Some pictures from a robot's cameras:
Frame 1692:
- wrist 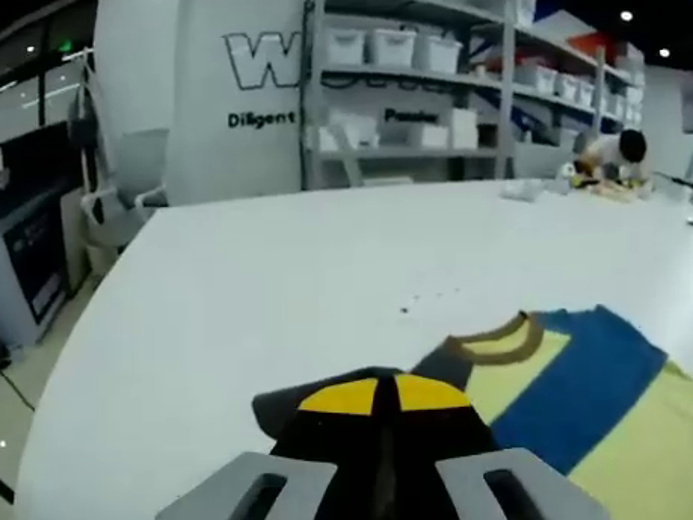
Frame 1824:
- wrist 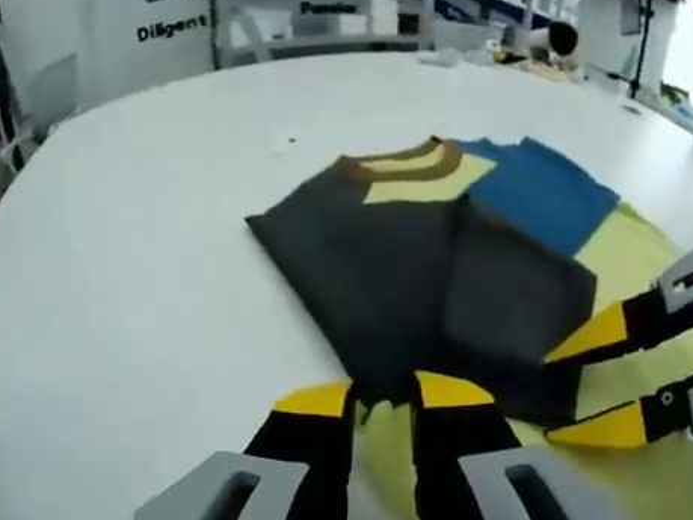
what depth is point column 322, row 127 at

36.4 centimeters

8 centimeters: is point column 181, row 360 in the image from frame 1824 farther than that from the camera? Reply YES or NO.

YES

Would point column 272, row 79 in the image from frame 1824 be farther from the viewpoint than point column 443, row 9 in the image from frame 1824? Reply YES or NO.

NO

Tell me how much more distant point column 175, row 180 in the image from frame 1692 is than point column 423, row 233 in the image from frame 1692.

156.4 centimeters

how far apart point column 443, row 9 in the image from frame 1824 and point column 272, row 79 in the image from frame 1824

311.1 centimeters

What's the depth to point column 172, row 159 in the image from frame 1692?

212.0 centimeters

